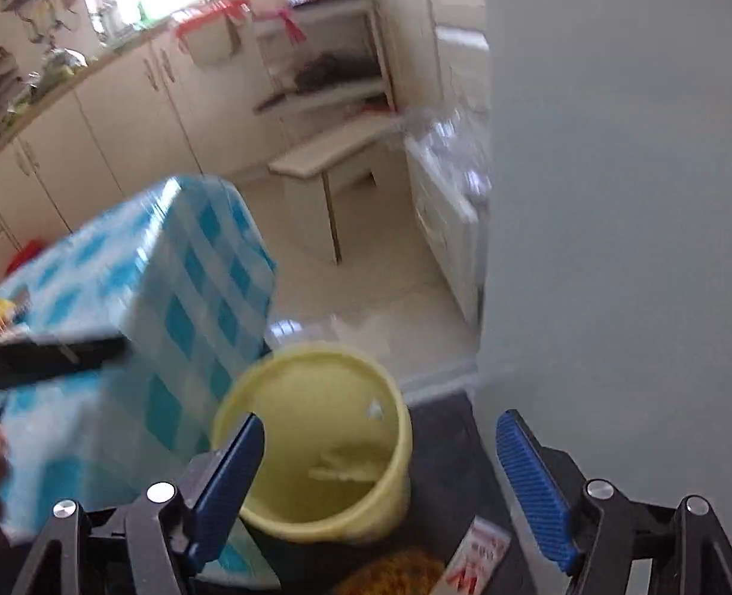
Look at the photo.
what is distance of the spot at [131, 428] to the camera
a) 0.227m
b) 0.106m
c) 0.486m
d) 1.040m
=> a)
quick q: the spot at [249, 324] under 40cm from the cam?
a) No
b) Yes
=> a)
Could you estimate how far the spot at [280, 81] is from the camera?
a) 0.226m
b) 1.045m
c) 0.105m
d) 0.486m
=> b)
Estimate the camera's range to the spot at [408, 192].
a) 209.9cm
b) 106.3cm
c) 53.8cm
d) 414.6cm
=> b)
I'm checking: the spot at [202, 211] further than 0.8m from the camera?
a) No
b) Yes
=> a)
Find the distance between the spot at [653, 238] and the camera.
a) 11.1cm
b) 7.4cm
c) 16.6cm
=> a)
